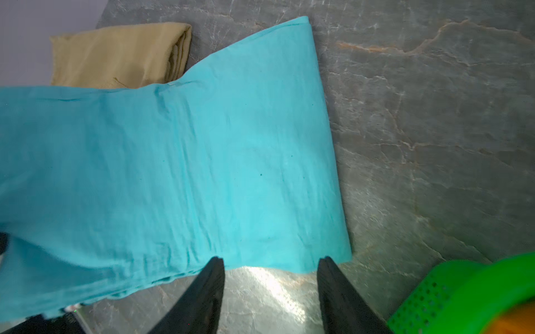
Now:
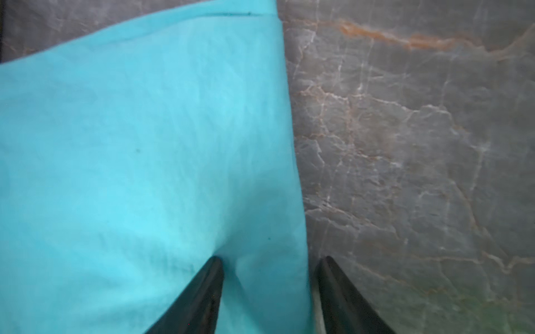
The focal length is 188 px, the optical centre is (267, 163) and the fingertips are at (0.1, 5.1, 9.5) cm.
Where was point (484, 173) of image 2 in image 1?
[402, 105]
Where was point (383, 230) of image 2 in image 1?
[354, 132]
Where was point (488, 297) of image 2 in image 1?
[403, 162]
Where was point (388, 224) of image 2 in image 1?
[356, 129]
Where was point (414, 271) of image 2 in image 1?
[368, 150]
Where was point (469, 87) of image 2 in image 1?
[395, 67]
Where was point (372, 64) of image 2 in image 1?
[351, 59]
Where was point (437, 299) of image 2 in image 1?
[378, 163]
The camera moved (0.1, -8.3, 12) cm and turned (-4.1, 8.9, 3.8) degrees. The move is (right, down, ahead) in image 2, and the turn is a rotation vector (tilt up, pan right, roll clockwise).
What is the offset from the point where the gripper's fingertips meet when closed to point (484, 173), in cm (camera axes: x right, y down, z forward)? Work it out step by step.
Match in image 1: (402, 105)
Lens distortion: small
With the camera's turn undone = (402, 105) rotated by (4.1, -8.9, -3.8) degrees = (360, 89)
Disparity in x = 360 - 484 = -124 px
Pixels from centre = 360 - 267 = 93 px
Depth = (focal length * move right - pixels from centre * move ahead) / disparity = (188 * 0.1 - 93 * 12) / (-124) = (18.8 - 1116) / (-124) = -1097.2 / (-124) = 8.8 cm
Right of the camera = (x - centre x) * depth / focal length = (484 - 267) * 8.8 / 188 = 10.2 cm
Down from the camera = (y - centre y) * depth / focal length = (173 - 163) * 8.8 / 188 = 0.5 cm
From the fingertips = (right, down, depth) - fingertips = (10.2, 0.5, 8.8) - (0.1, 5.1, 9.5) = (10.1, -4.6, -0.7) cm
Would the fingertips close on that exact spot? no
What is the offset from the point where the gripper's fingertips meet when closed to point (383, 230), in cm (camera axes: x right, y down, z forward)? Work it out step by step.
Match in image 1: (354, 132)
Lens distortion: small
With the camera's turn undone = (354, 132) rotated by (4.1, -8.9, -3.8) degrees = (319, 116)
Disparity in y = 116 - 230 = -114 px
Pixels from centre = 116 - 163 = -47 px
Depth = (focal length * move down - pixels from centre * move ahead) / disparity = (188 * (-8.3) - (-47) * 12) / (-114) = (-1560.4 - (-564)) / (-114) = -996.4 / (-114) = 8.7 cm
Right of the camera: about 5.4 cm
Down from the camera: about 2.9 cm
From the fingertips = (right, down, depth) - fingertips = (5.4, 2.9, 8.7) - (0.1, 5.1, 9.5) = (5.3, -2.2, -0.8) cm
Would the fingertips close on that exact spot? no
